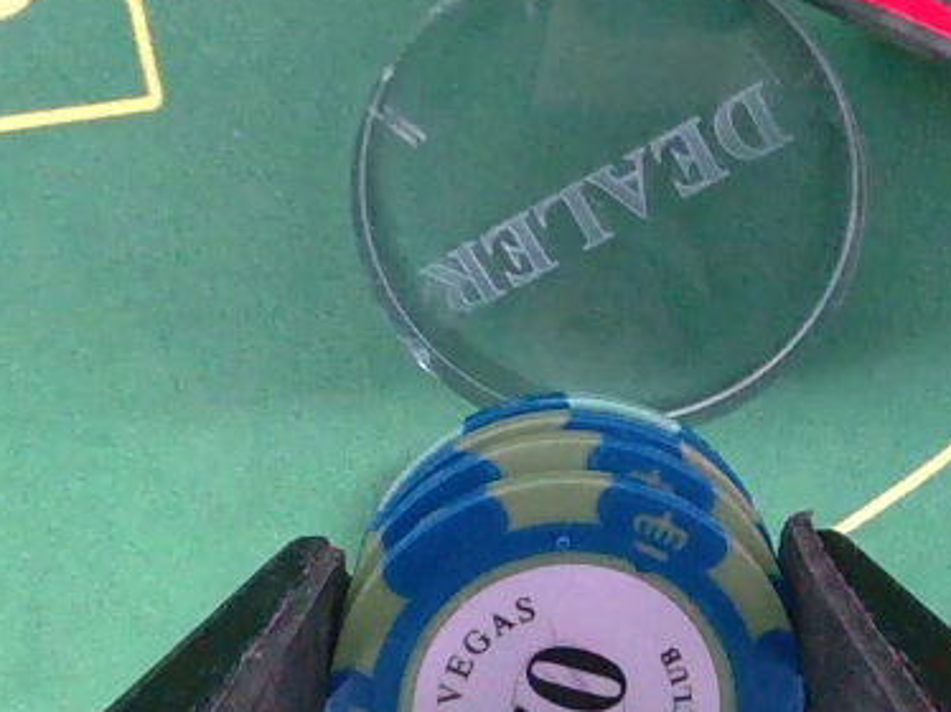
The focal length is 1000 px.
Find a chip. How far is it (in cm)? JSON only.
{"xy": [568, 667], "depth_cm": 8.1}
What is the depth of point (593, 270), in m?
0.12
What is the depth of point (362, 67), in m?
0.12
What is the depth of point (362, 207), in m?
0.12
